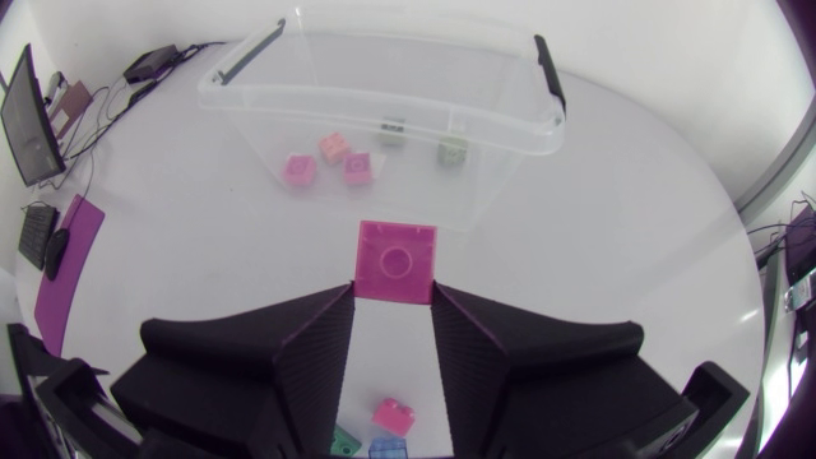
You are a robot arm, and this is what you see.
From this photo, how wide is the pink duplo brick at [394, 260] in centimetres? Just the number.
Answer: 2.9
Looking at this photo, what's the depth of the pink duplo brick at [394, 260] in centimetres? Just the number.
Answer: 11.0
